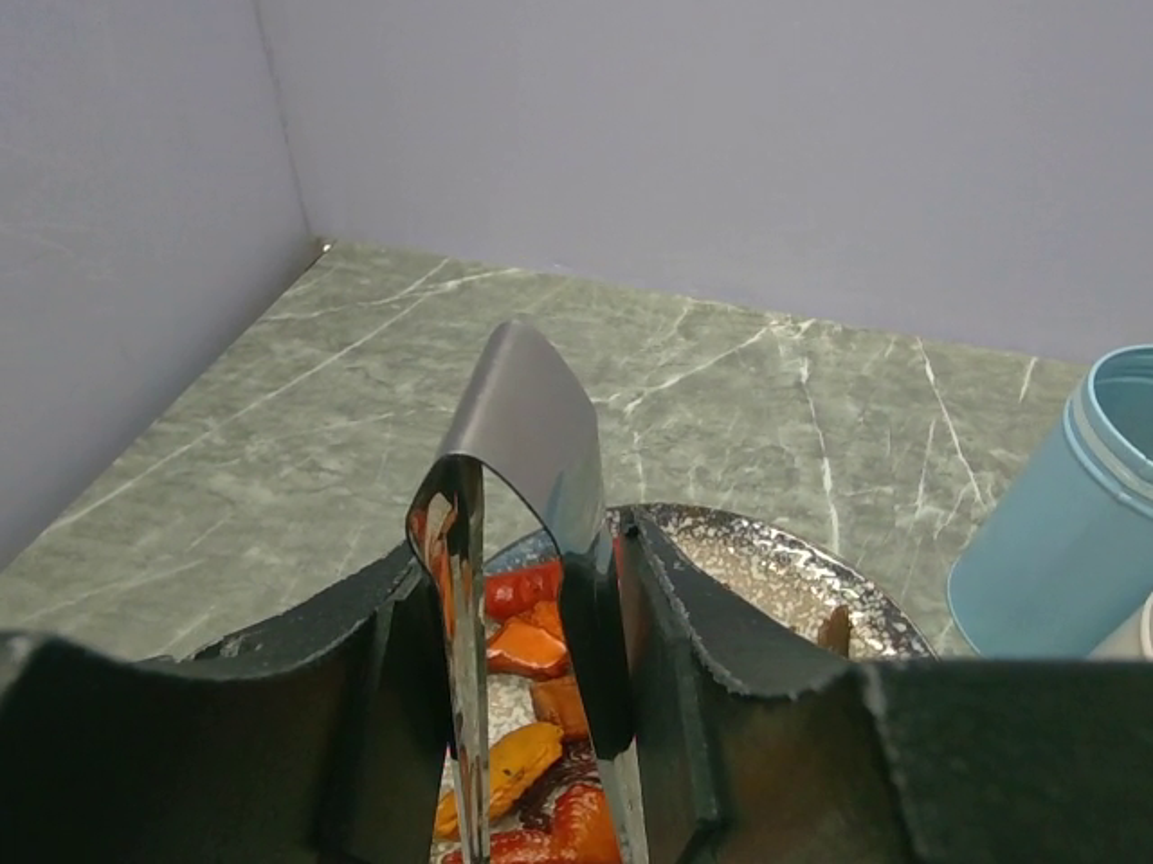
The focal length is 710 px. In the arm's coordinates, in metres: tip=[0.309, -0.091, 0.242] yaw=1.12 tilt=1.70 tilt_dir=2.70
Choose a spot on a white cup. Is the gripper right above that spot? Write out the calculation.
White cup: pixel (1130, 643)
Going straight down, the gripper lands at: (530, 839)
Error right in the image ≈ 0.210 m
Error up in the image ≈ 0.038 m
Image right, in the arm's axes = (cos(yaw), sin(yaw)) = (cos(1.12), sin(1.12)) = (0.436, 0.900)
Image up, in the arm's axes = (-sin(yaw), cos(yaw)) = (-0.900, 0.436)
Move = error right · image right + error up · image up = 0.210 · (0.436, 0.900) + 0.038 · (-0.900, 0.436) = (0.057, 0.206) m
Goal = tip + move = (0.309, -0.091) + (0.057, 0.206) = (0.366, 0.115) m
Distance to move = √(0.057² + 0.206²) = 0.214 m
Lined up (within 0.02 m)? 0.214 ≥ 0.02, so no
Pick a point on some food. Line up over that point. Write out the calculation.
Food: pixel (530, 747)
Going straight down, the gripper lands at: (530, 839)
Error right in the image ≈ -0.003 m
Error up in the image ≈ 0.033 m
Image right, in the arm's axes = (cos(yaw), sin(yaw)) = (cos(1.12), sin(1.12)) = (0.436, 0.900)
Image up, in the arm's axes = (-sin(yaw), cos(yaw)) = (-0.900, 0.436)
Move = error right · image right + error up · image up = -0.003 · (0.436, 0.900) + 0.033 · (-0.900, 0.436) = (-0.031, 0.012) m
Goal = tip + move = (0.309, -0.091) + (-0.031, 0.012) = (0.278, -0.079) m
Distance to move = √((-0.031)² + 0.012²) = 0.033 m
Lined up before the move (within 0.02 m)? 0.033 ≥ 0.02, so no
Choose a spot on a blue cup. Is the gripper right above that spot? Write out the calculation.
Blue cup: pixel (1054, 571)
Going straight down, the gripper lands at: (530, 839)
Error right in the image ≈ 0.236 m
Error up in the image ≈ 0.101 m
Image right, in the arm's axes = (cos(yaw), sin(yaw)) = (cos(1.12), sin(1.12)) = (0.436, 0.900)
Image up, in the arm's axes = (-sin(yaw), cos(yaw)) = (-0.900, 0.436)
Move = error right · image right + error up · image up = 0.236 · (0.436, 0.900) + 0.101 · (-0.900, 0.436) = (0.012, 0.256) m
Goal = tip + move = (0.309, -0.091) + (0.012, 0.256) = (0.321, 0.165) m
Distance to move = √(0.012² + 0.256²) = 0.256 m
Lined up (within 0.02 m)? 0.256 ≥ 0.02, so no
